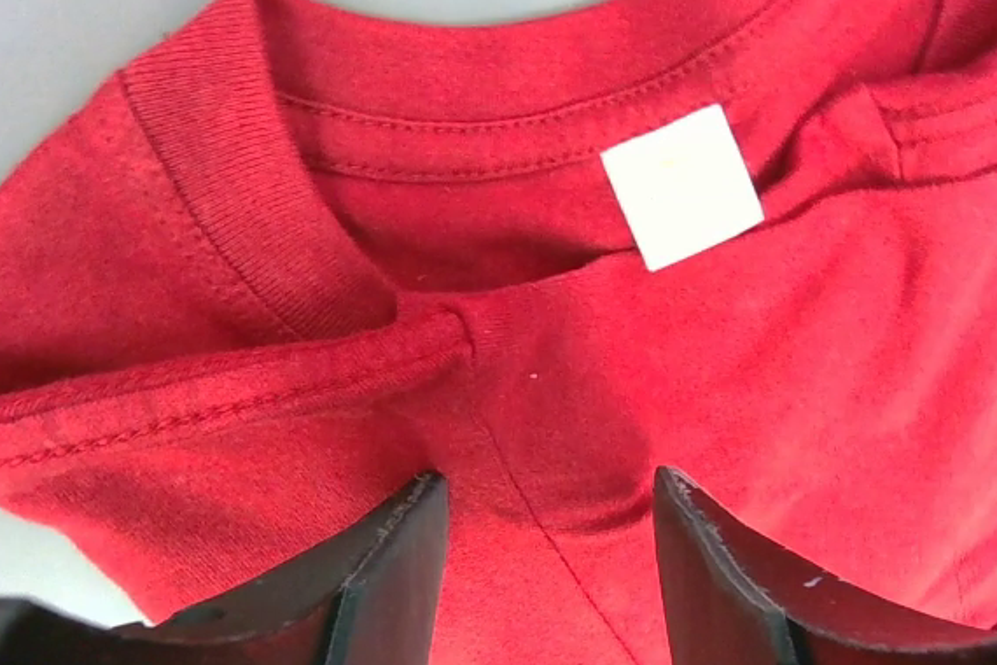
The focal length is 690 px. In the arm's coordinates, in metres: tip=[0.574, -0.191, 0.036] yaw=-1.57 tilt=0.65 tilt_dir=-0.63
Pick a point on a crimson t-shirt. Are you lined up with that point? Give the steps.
Crimson t-shirt: at (317, 263)
Going straight down, the gripper lands at: (546, 484)
Gap right in the picture ≈ -0.042 m
Gap up in the picture ≈ 0.051 m
Picture right, in the arm's axes = (cos(yaw), sin(yaw)) = (cos(-1.57), sin(-1.57)) = (0.001, -1.000)
Picture up, in the arm's axes = (-sin(yaw), cos(yaw)) = (1.000, 0.001)
Move = gap right · picture right + gap up · picture up = -0.042 · (0.001, -1.000) + 0.051 · (1.000, 0.001) = (0.051, 0.042) m
New position = tip + move = (0.574, -0.191) + (0.051, 0.042) = (0.625, -0.149) m
Distance to move = √(0.051² + 0.042²) = 0.066 m
Lined up (within 0.02 m)? 0.066 ≥ 0.02, so no
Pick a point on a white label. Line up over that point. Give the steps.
White label: at (679, 177)
Going straight down, the gripper lands at: (546, 484)
Gap right in the picture ≈ 0.028 m
Gap up in the picture ≈ 0.064 m
Picture right, in the arm's axes = (cos(yaw), sin(yaw)) = (cos(-1.57), sin(-1.57)) = (0.001, -1.000)
Picture up, in the arm's axes = (-sin(yaw), cos(yaw)) = (1.000, 0.001)
Move = gap right · picture right + gap up · picture up = 0.028 · (0.001, -1.000) + 0.064 · (1.000, 0.001) = (0.064, -0.028) m
New position = tip + move = (0.574, -0.191) + (0.064, -0.028) = (0.638, -0.219) m
Distance to move = √(0.064² + (-0.028)²) = 0.070 m
Lined up already (within 0.02 m)? 0.070 ≥ 0.02, so no
